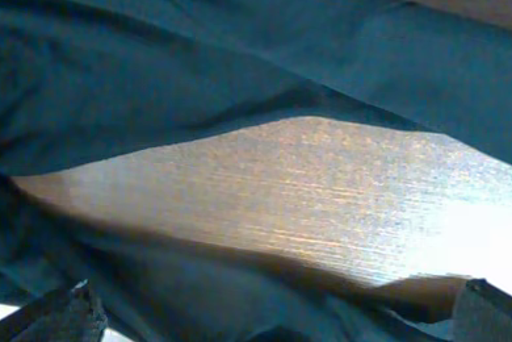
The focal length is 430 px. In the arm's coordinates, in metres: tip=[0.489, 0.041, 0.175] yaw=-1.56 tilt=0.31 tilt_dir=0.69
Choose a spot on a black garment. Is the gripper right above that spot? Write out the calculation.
Black garment: at (50, 63)
Going straight down, the gripper lands at: (333, 148)
Error right in the image ≈ -0.197 m
Error up in the image ≈ 0.051 m
Image right, in the arm's axes = (cos(yaw), sin(yaw)) = (cos(-1.56), sin(-1.56)) = (0.011, -1.000)
Image up, in the arm's axes = (-sin(yaw), cos(yaw)) = (1.000, 0.011)
Move = error right × image right + error up × image up = -0.197 × (0.011, -1.000) + 0.051 × (1.000, 0.011) = (0.049, 0.198) m
Target = tip + move = (0.489, 0.041) + (0.049, 0.198) = (0.538, 0.239) m
Distance to move = √(0.049² + 0.198²) = 0.204 m
Lined up (within 0.02 m)? 0.204 ≥ 0.02, so no
